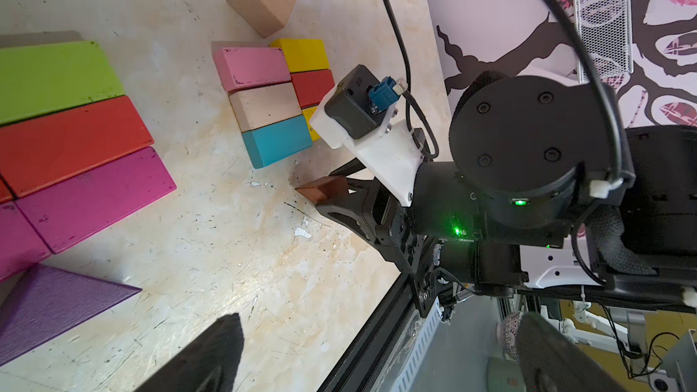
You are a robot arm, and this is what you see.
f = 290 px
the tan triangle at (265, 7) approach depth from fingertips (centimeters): 21.2
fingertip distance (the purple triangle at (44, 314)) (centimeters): 14.6
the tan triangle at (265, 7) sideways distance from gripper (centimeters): 9.2 left
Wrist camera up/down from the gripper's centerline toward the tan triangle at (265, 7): up
